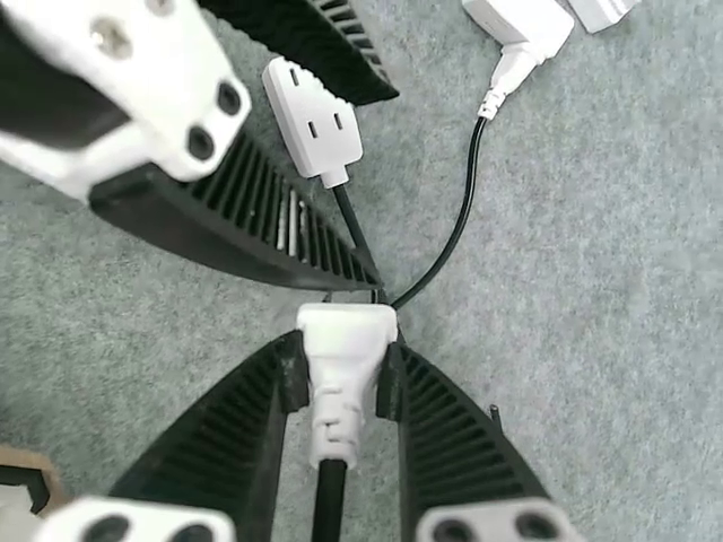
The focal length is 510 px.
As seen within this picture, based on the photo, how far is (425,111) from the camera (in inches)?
10.01

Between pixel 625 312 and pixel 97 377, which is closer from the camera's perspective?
pixel 97 377

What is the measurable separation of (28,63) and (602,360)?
1.075ft

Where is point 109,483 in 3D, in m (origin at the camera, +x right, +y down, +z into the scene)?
(-0.113, 0.092, 0.220)

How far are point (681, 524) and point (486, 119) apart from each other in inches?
12.85

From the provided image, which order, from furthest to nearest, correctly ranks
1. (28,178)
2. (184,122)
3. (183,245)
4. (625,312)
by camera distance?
(625,312), (28,178), (183,245), (184,122)

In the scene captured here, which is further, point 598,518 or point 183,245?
point 598,518

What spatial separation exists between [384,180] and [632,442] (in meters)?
0.244

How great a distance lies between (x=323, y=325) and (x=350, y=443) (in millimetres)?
27

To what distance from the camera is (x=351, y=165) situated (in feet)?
0.800

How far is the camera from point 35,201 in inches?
7.81

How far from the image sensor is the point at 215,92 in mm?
80

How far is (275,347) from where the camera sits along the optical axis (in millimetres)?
118

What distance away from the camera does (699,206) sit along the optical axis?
33.5 cm

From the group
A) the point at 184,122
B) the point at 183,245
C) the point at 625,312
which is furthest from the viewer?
the point at 625,312

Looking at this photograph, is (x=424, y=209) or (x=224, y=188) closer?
(x=224, y=188)

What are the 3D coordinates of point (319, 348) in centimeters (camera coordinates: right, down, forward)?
(-1.3, 1.8, 12.0)

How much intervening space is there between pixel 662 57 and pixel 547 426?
0.234 metres

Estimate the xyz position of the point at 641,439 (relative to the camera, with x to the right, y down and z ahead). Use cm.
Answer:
(17.9, 11.2, 34.0)

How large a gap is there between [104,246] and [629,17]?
0.306m

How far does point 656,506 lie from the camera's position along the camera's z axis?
354 mm

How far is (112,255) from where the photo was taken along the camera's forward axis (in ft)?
0.690

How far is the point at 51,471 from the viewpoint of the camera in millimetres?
211
